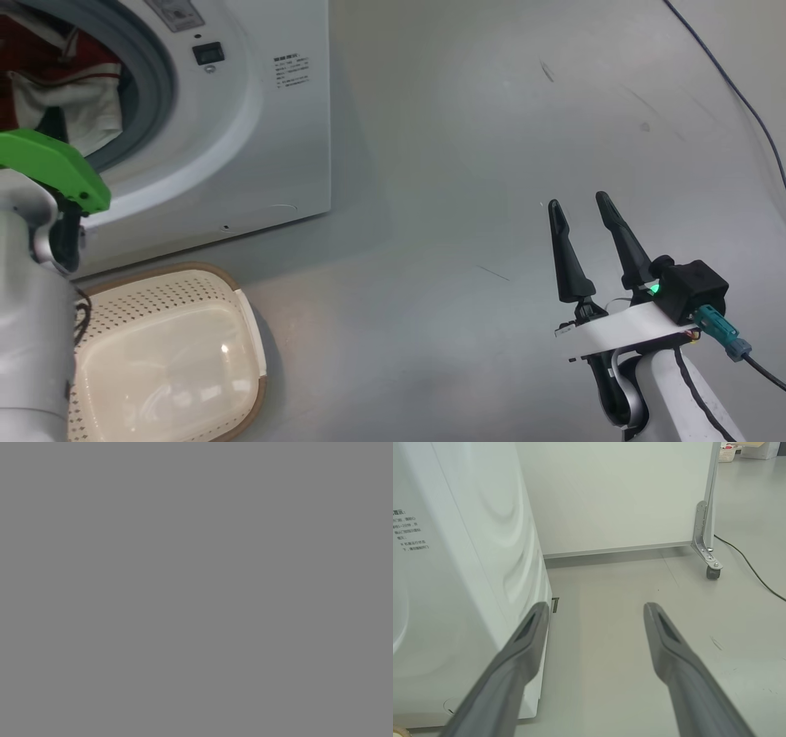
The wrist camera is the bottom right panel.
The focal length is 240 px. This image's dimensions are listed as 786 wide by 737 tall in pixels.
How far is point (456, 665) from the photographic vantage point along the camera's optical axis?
1.283 feet

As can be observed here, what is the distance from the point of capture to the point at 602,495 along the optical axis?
0.901 meters

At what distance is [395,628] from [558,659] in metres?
0.415

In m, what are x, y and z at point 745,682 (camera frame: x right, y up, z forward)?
(0.381, -0.228, 0.581)

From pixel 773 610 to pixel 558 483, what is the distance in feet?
2.721

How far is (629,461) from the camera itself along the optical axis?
2.783ft

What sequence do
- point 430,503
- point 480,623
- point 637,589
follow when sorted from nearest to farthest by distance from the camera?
point 430,503 → point 480,623 → point 637,589

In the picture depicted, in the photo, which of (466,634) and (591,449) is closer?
(466,634)

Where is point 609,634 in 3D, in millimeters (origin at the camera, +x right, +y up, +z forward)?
(58, -140, 751)

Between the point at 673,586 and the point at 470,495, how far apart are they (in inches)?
30.09

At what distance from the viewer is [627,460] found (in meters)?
0.846

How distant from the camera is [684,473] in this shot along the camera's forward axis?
882mm

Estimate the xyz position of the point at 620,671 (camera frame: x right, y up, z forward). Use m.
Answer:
(0.078, -0.217, 0.639)

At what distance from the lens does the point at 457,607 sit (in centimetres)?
32.3

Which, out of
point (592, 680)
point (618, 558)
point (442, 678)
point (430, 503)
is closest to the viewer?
point (430, 503)

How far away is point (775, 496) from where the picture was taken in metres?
1.644

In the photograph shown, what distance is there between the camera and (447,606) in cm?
32.0

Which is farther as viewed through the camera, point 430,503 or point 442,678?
point 442,678

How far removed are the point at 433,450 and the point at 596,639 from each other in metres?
0.593

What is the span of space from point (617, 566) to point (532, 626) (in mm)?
993

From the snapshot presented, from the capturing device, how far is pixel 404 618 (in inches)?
13.11

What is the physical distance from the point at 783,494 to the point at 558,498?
5.365ft

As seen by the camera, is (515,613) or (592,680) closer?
(515,613)
